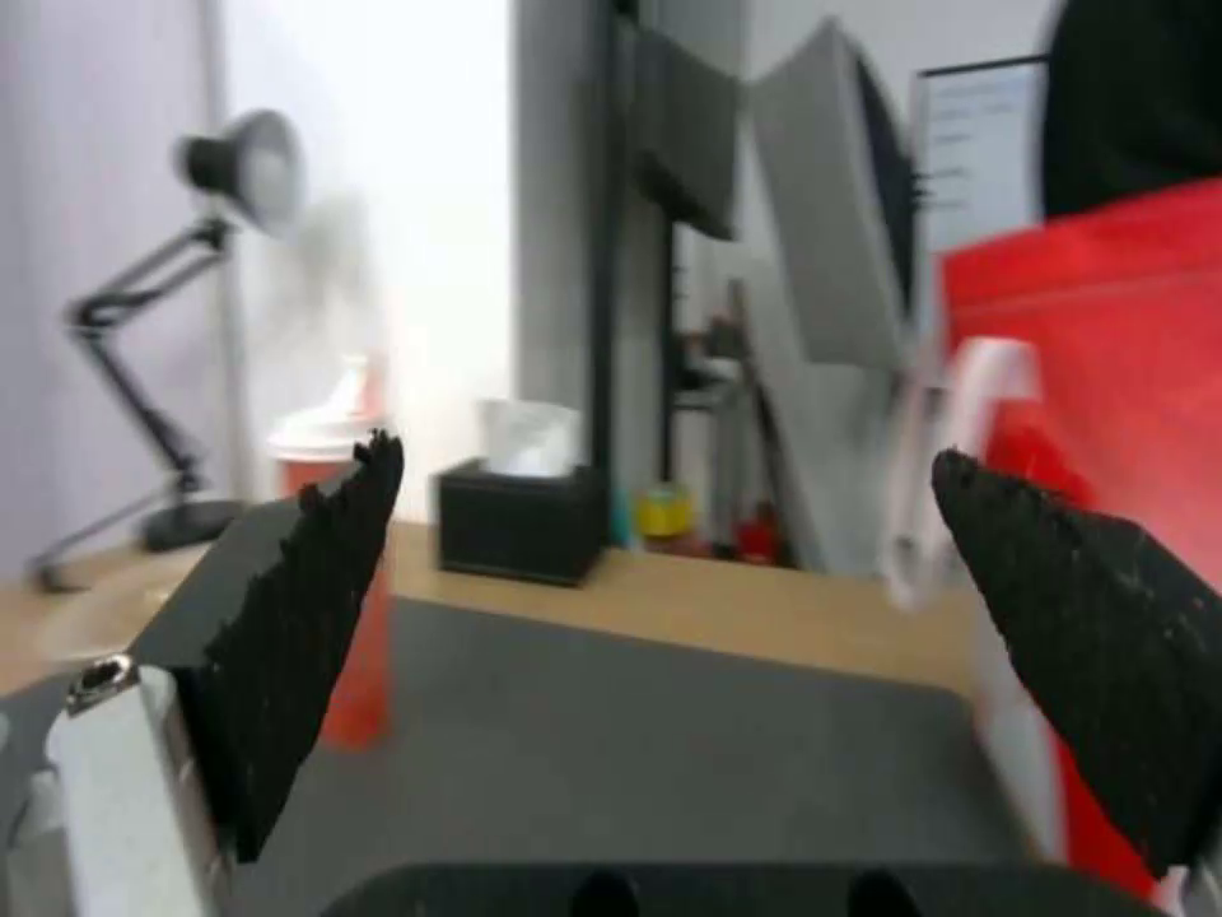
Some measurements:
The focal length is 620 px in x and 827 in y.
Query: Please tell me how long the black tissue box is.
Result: 219 mm
